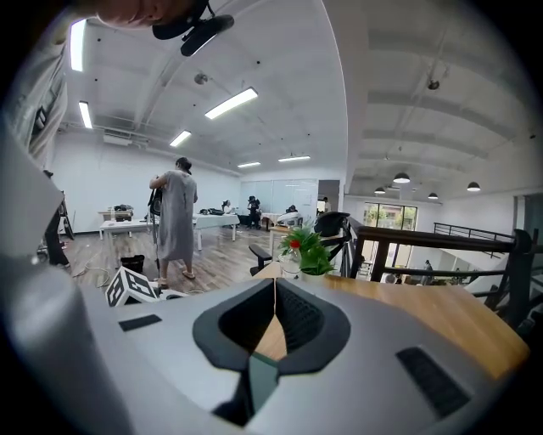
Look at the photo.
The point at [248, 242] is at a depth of 3.66 m.
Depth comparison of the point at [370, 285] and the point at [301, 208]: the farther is the point at [301, 208].
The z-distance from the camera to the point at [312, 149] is 4.97 m.
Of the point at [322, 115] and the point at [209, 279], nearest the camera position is the point at [209, 279].
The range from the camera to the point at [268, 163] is 6.03 m.
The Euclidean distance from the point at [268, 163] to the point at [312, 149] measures 2.19 m.
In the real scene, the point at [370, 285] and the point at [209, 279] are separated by 1.94 m, point to point.
